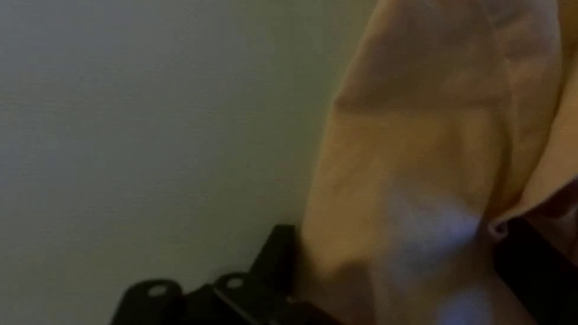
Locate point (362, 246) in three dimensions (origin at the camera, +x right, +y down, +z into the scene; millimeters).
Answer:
(22, 25, 127)

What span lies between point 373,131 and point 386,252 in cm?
3.8

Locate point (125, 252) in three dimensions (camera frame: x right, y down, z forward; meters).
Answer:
(-0.058, 0.032, 0.159)

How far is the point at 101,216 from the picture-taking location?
0.511 ft

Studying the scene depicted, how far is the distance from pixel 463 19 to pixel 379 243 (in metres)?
0.071

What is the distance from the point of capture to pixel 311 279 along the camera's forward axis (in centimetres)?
13.6

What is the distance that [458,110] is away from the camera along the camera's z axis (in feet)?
0.436

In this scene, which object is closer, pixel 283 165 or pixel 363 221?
pixel 363 221

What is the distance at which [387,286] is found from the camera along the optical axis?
4.99 inches

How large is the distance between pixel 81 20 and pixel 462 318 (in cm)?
15.2

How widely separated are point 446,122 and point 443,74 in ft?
0.048

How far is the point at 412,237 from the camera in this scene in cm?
12.7

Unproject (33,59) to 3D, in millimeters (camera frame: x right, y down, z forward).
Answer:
(-81, -33, 145)

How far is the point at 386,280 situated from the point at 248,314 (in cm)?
4.4

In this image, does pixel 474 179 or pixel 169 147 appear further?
pixel 169 147

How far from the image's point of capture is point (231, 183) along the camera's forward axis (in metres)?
0.156

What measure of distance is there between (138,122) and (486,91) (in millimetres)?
112

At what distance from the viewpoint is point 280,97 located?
0.150m

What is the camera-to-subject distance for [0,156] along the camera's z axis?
5.91 inches

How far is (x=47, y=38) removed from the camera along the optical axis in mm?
144
